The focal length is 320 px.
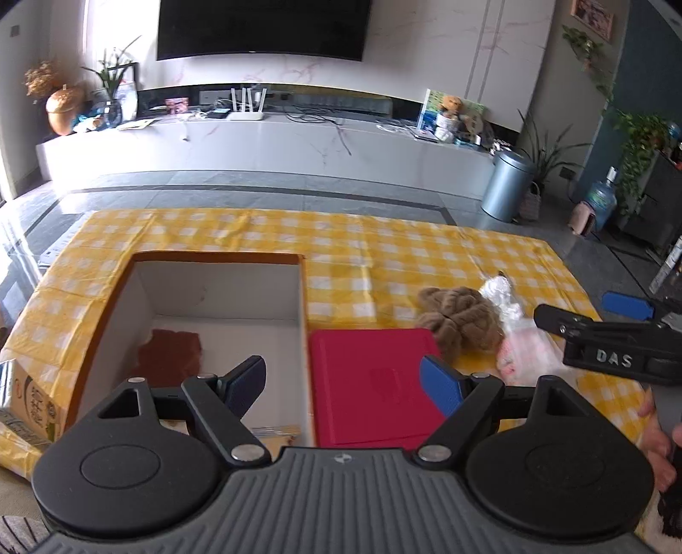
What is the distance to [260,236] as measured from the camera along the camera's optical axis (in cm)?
56.0

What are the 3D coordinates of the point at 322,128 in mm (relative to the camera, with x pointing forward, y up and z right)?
(1546, 837, -110)

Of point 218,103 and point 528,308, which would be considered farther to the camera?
point 218,103

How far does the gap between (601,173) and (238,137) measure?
2833 mm

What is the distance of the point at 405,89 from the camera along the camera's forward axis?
63.81 inches

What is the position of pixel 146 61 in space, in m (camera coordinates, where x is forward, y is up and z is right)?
(1.313, 1.389, -1.218)

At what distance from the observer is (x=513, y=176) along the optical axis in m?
1.538

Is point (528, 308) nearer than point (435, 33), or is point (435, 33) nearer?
point (528, 308)

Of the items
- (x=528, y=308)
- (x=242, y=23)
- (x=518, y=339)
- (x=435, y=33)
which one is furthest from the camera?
(x=435, y=33)

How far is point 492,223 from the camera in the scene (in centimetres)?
166.9

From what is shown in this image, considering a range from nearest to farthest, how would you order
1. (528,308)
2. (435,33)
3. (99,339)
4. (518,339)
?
1. (99,339)
2. (518,339)
3. (528,308)
4. (435,33)

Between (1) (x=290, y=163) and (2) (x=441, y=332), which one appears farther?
(1) (x=290, y=163)

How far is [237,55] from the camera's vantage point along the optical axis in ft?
4.623

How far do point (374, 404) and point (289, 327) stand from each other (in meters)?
0.208

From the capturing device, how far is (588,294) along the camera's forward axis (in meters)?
1.334

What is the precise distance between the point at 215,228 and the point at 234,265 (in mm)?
258

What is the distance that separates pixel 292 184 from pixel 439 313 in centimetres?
138.7

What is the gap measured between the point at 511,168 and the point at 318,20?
133.1 centimetres

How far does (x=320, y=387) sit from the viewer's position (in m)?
0.237

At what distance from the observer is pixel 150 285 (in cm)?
35.0

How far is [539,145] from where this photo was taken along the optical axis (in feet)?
5.989

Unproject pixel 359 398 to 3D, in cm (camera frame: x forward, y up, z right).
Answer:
(23.6, -8.7, 1.3)

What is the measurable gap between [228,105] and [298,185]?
701 millimetres
